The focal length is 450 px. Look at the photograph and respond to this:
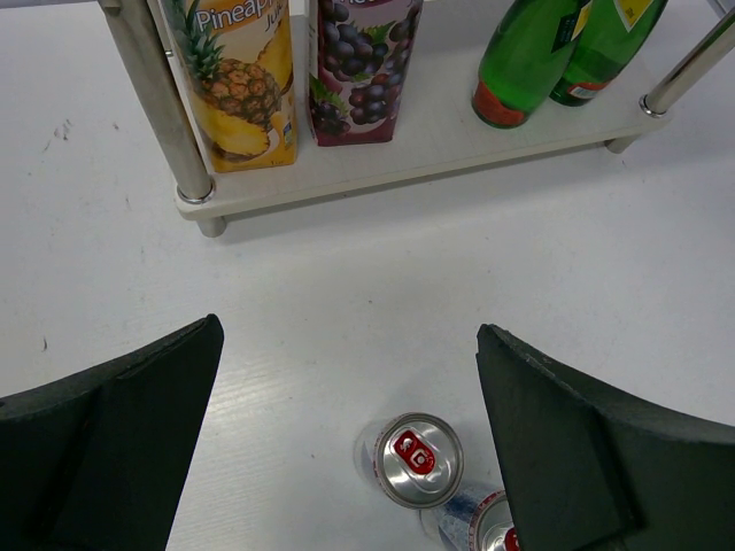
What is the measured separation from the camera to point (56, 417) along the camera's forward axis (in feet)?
0.23

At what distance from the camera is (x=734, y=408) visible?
42.6cm

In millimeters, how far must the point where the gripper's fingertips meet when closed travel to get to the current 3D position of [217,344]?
43

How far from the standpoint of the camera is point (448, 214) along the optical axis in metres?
0.46

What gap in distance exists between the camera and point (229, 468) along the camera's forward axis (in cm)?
35.5

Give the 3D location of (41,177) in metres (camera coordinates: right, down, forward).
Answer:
(-0.306, -0.096, 0.420)

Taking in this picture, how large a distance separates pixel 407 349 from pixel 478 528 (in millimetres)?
180

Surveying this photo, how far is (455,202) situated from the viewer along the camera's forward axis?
46.5 cm

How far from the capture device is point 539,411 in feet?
0.32

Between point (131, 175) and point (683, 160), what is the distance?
0.61m

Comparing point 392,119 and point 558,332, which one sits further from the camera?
point 558,332

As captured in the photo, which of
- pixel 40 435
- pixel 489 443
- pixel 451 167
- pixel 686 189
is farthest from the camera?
pixel 686 189

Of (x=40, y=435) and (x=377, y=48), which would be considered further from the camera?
(x=377, y=48)

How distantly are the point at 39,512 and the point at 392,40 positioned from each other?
11.95 inches

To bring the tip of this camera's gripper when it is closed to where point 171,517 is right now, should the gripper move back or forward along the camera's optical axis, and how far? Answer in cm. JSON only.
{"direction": "back", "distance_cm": 3.4}

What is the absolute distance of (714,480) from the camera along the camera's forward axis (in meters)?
0.05

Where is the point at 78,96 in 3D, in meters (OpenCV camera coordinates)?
(-0.294, -0.186, 0.455)

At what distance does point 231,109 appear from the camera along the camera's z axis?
30.0cm

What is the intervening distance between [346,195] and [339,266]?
0.08m

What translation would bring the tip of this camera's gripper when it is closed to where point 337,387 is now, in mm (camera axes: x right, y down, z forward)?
(-19, 76, 238)

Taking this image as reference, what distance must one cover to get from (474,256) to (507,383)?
33.9 cm

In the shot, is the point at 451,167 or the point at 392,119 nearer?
the point at 392,119

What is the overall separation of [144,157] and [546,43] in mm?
374

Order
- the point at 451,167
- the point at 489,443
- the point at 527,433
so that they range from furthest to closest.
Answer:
1. the point at 451,167
2. the point at 489,443
3. the point at 527,433

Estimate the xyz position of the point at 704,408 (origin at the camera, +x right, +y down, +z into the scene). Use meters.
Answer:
(0.322, 0.123, 0.422)

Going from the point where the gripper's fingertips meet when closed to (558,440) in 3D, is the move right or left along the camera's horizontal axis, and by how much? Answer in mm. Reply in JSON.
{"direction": "right", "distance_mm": 44}

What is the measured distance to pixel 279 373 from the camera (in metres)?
0.39
